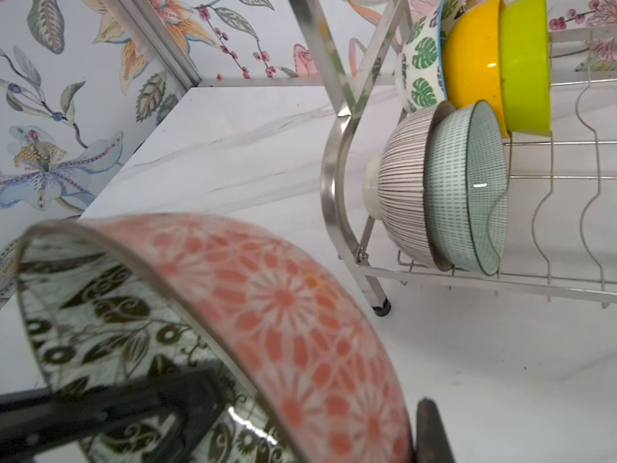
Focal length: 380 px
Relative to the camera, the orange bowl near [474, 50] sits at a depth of 26.0 cm.
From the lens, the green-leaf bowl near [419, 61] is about 28.0 cm away.
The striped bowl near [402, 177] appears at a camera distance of 22.2 cm.
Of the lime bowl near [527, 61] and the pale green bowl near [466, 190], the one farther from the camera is the lime bowl.
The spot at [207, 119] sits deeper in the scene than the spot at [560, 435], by 42.2 cm.
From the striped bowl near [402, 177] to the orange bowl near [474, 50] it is 12.5 cm.
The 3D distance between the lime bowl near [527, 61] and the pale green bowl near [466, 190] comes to 12.2 cm.
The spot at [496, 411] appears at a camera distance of 25.4 cm.
